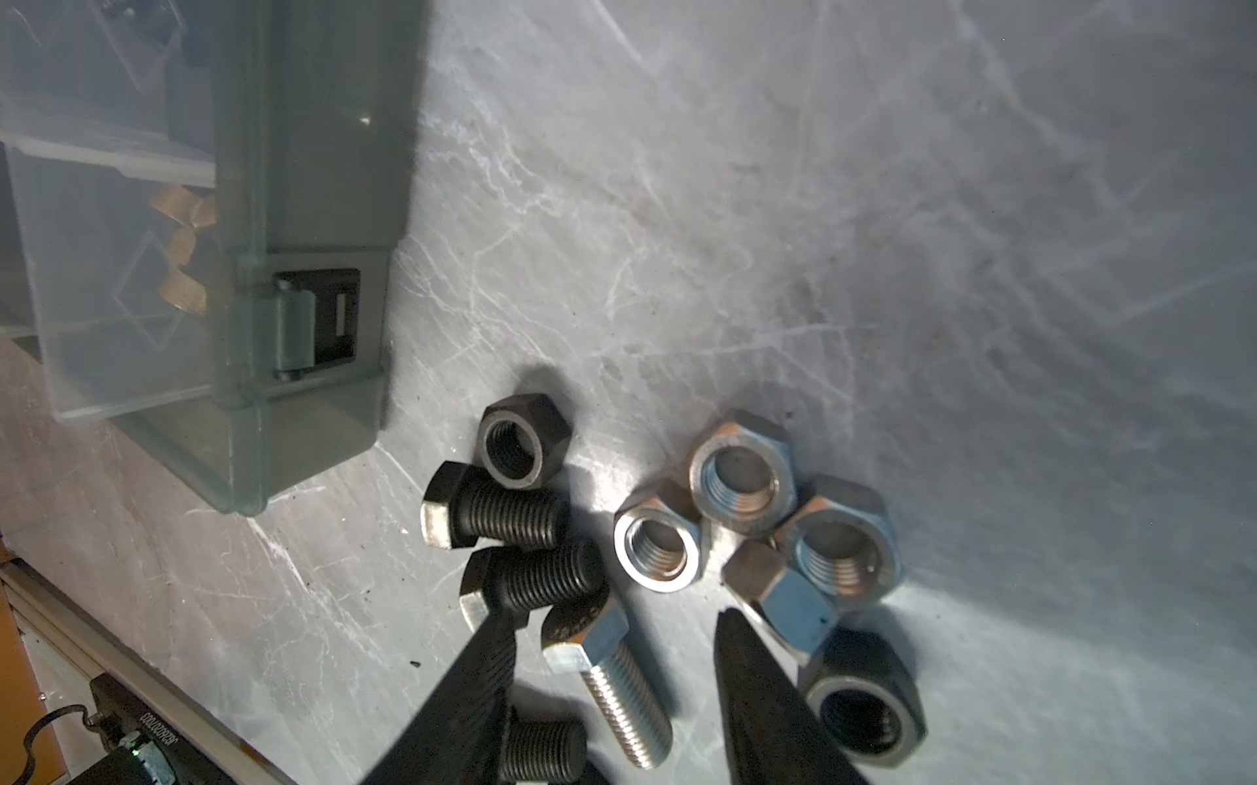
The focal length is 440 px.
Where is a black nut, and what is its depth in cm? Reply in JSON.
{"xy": [508, 434], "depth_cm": 13.3}
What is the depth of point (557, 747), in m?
0.144
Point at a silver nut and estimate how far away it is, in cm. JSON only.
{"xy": [740, 462], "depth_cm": 11.1}
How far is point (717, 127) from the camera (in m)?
0.098
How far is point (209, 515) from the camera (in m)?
0.237
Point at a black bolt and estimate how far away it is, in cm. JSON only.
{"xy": [543, 748], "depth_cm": 14.5}
